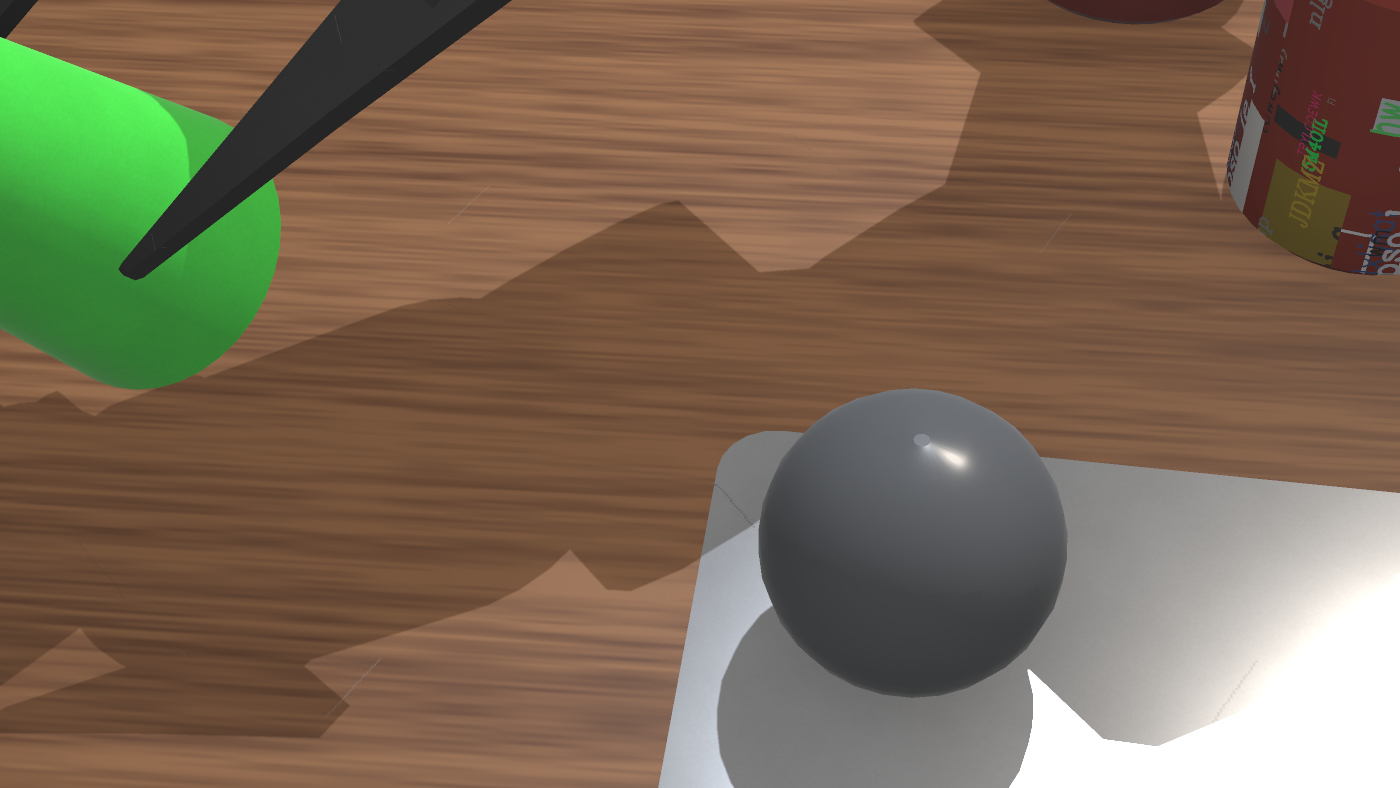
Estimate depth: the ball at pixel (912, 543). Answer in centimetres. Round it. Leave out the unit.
42
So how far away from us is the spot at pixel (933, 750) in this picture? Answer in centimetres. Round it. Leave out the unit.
45
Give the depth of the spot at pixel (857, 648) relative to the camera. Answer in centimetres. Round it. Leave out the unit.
43
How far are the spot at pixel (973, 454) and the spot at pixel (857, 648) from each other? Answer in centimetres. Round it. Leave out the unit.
5
